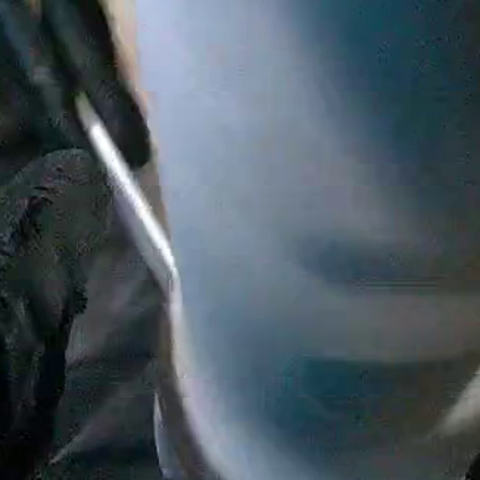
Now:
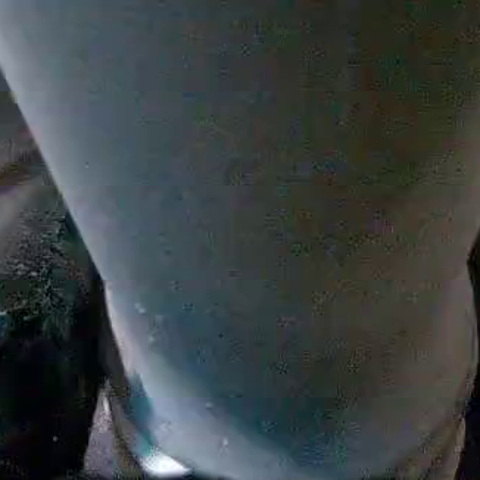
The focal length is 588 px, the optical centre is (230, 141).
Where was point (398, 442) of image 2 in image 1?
out of view
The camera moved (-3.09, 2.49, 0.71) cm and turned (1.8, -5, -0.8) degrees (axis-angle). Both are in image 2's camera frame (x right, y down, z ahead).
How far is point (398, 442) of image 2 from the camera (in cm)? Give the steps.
Match in image 1: out of view, so can't triangulate
Estimated depth ≈ 7.4 cm
